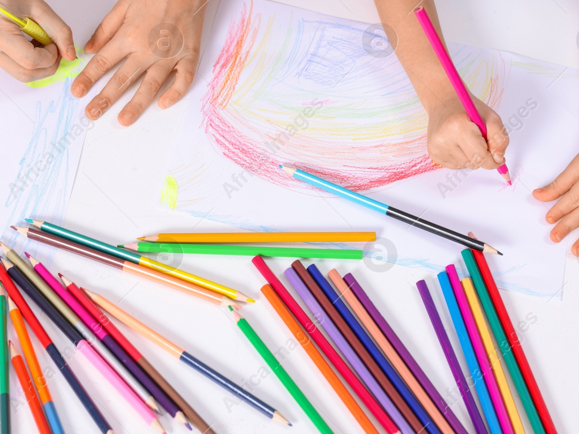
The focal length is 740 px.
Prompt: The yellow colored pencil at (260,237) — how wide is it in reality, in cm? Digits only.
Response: 0.7

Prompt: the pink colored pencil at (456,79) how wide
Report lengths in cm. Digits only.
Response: 0.7

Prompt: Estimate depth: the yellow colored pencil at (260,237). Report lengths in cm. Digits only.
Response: 53.6

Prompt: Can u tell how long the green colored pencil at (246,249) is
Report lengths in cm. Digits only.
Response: 17.3

